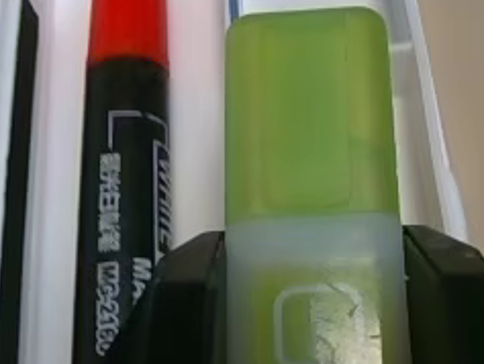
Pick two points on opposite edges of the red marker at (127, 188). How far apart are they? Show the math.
Actual span ~ 1.7 cm
Opposite edges: (80, 186), (167, 191)
Span in pixels = sqrt((167 - 80)**2 + (191 - 186)**2) = 87 px
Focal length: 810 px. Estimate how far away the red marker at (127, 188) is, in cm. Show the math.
Depth = focal length * actual span / span in pixels = 810 * 1.7 / 87 = 15.8 cm
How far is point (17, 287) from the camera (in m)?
0.155
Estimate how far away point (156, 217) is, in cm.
15.1
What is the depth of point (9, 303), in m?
0.153
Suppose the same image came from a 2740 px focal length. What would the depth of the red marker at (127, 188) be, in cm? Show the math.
Depth = focal length * actual span / span in pixels = 2740 * 1.7 / 87 = 53.5 cm
